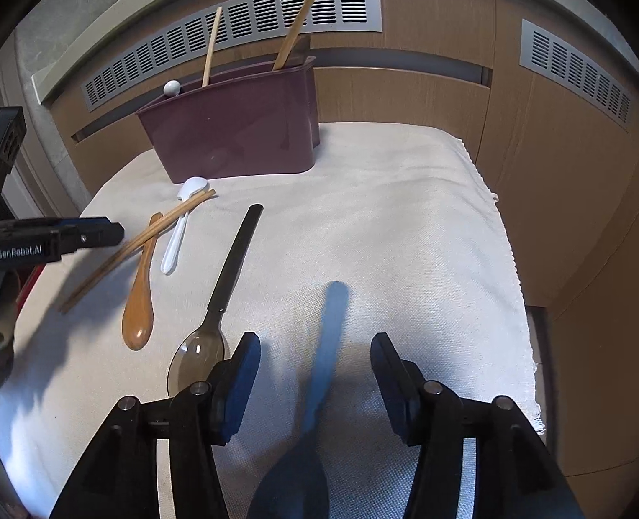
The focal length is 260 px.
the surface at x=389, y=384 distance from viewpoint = 0.085 m
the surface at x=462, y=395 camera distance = 0.097 m
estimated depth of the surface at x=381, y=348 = 0.101 m
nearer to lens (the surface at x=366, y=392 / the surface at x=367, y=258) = The surface at x=366, y=392
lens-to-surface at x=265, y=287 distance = 0.158 m
